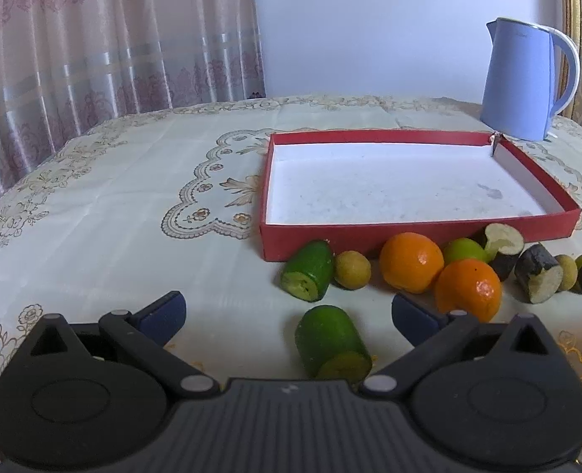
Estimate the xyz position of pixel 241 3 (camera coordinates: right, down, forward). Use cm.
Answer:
(-21.0, -97.8, 104.2)

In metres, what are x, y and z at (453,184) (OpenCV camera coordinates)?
(0.181, -0.056, 0.311)

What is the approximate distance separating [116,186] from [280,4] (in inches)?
44.25

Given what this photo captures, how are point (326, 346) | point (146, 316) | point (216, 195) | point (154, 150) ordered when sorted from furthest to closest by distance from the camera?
point (154, 150) → point (216, 195) → point (326, 346) → point (146, 316)

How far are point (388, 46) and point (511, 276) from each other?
1.08 m

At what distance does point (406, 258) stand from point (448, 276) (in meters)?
0.03

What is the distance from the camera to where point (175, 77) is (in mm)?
891

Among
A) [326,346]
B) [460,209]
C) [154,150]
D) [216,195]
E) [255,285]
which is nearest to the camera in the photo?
[326,346]

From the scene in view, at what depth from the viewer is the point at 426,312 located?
10.7 cm

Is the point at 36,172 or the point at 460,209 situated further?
the point at 36,172

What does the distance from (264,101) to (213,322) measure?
53.8cm

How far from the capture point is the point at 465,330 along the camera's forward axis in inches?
3.19

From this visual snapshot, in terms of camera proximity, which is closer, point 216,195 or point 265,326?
point 265,326

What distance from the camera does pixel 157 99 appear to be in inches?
35.12

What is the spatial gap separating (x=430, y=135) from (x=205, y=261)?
1.007ft

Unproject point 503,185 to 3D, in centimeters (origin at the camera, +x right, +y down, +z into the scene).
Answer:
(25.2, -5.7, 30.6)

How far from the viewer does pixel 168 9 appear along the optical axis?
75.5 centimetres

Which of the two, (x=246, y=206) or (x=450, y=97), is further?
(x=450, y=97)

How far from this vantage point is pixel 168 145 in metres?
0.45

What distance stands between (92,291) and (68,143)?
0.55 m

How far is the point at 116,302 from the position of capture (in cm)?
20.4

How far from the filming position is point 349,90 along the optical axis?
1.15 meters

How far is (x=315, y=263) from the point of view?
0.19 meters
